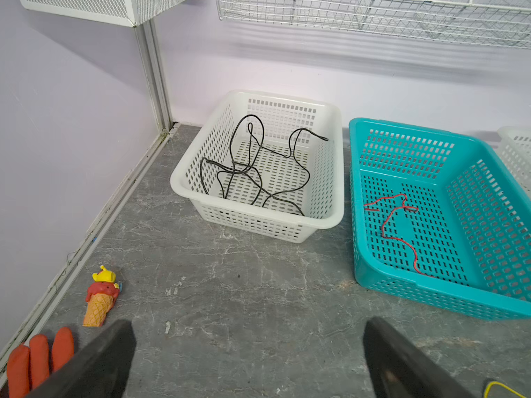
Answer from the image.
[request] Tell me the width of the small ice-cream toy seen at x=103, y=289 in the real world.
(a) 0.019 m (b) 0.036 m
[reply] (b)
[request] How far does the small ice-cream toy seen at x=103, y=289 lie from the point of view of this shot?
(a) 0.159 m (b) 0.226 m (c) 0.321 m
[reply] (c)
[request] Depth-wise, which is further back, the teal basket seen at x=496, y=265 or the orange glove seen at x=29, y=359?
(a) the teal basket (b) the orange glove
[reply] (a)
